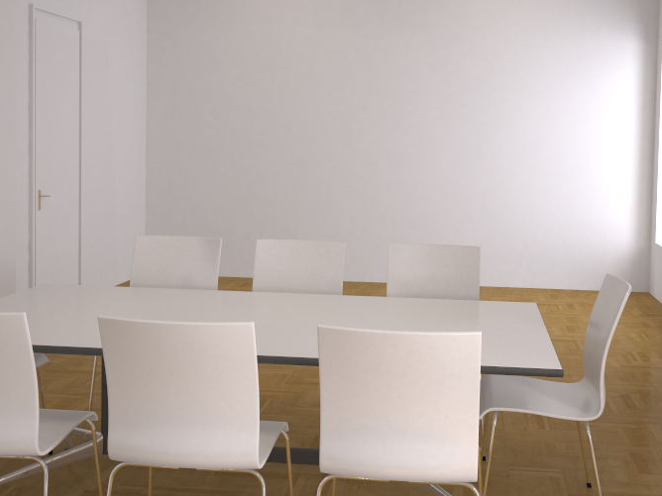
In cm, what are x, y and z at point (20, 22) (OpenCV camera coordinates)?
(-233, -170, 664)

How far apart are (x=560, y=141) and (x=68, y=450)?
620 centimetres

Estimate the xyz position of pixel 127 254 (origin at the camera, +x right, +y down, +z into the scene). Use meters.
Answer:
(-2.03, 0.06, 8.94)

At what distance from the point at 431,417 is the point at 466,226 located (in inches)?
251

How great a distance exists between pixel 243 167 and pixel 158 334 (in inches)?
260

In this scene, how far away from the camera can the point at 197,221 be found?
928 centimetres

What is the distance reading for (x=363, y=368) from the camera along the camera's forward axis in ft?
8.45

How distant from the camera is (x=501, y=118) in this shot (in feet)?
28.4

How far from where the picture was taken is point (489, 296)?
27.3 ft

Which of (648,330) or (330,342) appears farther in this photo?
(648,330)

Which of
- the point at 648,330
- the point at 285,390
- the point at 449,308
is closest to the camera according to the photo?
the point at 449,308

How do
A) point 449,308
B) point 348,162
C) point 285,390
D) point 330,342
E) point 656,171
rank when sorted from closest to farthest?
point 330,342 < point 449,308 < point 285,390 < point 656,171 < point 348,162

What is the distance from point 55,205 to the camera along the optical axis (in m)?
7.31

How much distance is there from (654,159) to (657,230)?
70 cm

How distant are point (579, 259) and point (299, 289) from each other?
4.86 m

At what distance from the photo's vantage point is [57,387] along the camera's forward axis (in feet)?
17.2

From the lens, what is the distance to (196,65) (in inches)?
358

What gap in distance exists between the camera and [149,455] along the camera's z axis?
9.03 ft

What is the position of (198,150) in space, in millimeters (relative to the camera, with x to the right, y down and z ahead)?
(-1375, -1015, 9194)

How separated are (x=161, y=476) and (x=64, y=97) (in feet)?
14.4

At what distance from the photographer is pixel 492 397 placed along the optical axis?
11.2 feet

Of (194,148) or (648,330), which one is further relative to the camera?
(194,148)

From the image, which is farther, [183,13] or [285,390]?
[183,13]
